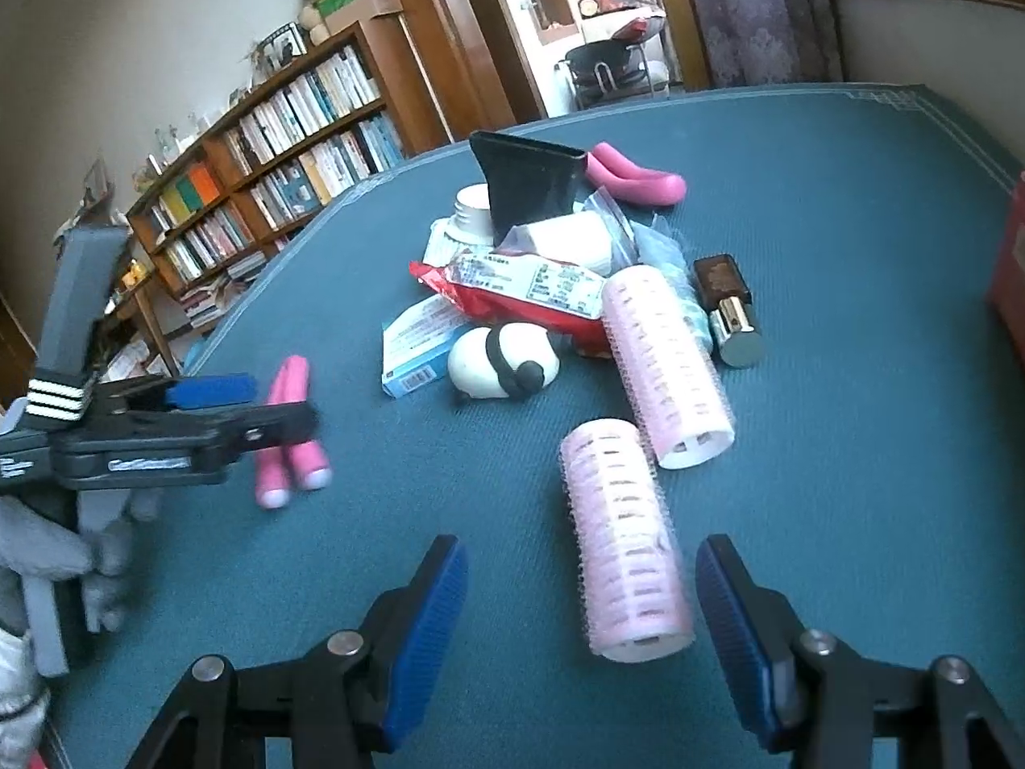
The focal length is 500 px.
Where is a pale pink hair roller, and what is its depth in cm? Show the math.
Pixel: (627, 538)
Endpoints: (578, 549), (672, 530)
Apparent span = √((672 − 578)² + (549 − 530)²) = 96 px
Real span ≈ 2.5 cm
Depth = focal length × real span ÷ apparent span = 500 × 2.5 ÷ 96 = 13.0 cm
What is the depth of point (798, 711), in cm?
6.0
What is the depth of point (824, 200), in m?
0.248
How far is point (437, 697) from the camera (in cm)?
13.0
